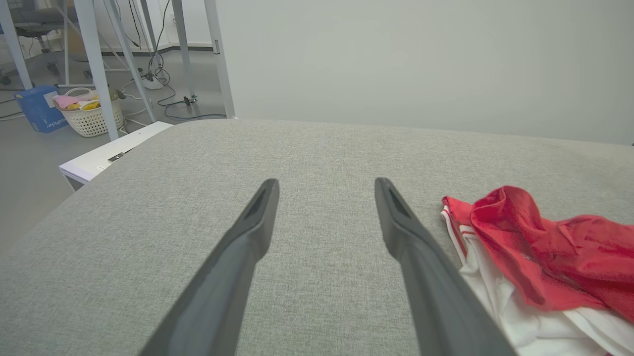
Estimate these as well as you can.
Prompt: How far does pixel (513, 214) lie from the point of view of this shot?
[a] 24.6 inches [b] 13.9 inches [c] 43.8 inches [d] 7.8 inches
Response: d

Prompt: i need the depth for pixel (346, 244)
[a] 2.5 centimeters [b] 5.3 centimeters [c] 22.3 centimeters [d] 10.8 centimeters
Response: c

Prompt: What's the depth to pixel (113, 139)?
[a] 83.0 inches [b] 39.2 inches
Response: b

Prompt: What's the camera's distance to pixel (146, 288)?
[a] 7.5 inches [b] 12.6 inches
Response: a

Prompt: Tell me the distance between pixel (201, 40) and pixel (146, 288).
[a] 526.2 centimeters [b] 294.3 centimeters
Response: b

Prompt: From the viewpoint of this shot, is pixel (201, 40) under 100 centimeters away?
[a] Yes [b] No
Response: b

